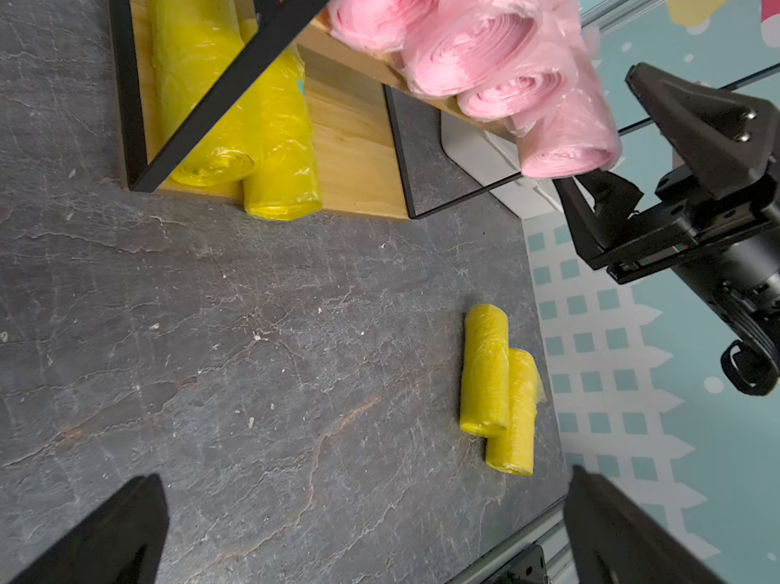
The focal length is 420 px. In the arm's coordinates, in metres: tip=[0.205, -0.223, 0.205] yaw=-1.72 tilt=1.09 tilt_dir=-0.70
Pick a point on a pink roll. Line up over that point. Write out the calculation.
Pink roll: pixel (468, 39)
Going straight down, the gripper lands at: (105, 473)
Gap right in the picture ≈ 0.053 m
Gap up in the picture ≈ 0.168 m
Picture right, in the arm's axes = (cos(yaw), sin(yaw)) = (cos(-1.72), sin(-1.72)) = (-0.149, -0.989)
Picture up, in the arm's axes = (-sin(yaw), cos(yaw)) = (0.989, -0.149)
Move = gap right * picture right + gap up * picture up = 0.053 * (-0.149, -0.989) + 0.168 * (0.989, -0.149) = (0.158, -0.077) m
New position = tip + move = (0.205, -0.223) + (0.158, -0.077) = (0.363, -0.300) m
Distance to move = sqrt(0.158^2 + (-0.077)^2) = 0.176 m
Lined up before moving (within 0.02 m)? 0.176 >= 0.02, so no
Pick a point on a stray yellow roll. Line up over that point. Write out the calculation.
Stray yellow roll: pixel (509, 447)
Going straight down, the gripper lands at: (105, 473)
Gap right in the picture ≈ 0.379 m
Gap up in the picture ≈ 0.013 m
Picture right, in the arm's axes = (cos(yaw), sin(yaw)) = (cos(-1.72), sin(-1.72)) = (-0.149, -0.989)
Picture up, in the arm's axes = (-sin(yaw), cos(yaw)) = (0.989, -0.149)
Move = gap right * picture right + gap up * picture up = 0.379 * (-0.149, -0.989) + 0.013 * (0.989, -0.149) = (-0.044, -0.377) m
New position = tip + move = (0.205, -0.223) + (-0.044, -0.377) = (0.161, -0.600) m
Distance to move = sqrt((-0.044)^2 + (-0.377)^2) = 0.380 m
Lined up before moving (within 0.02 m)? 0.380 >= 0.02, so no
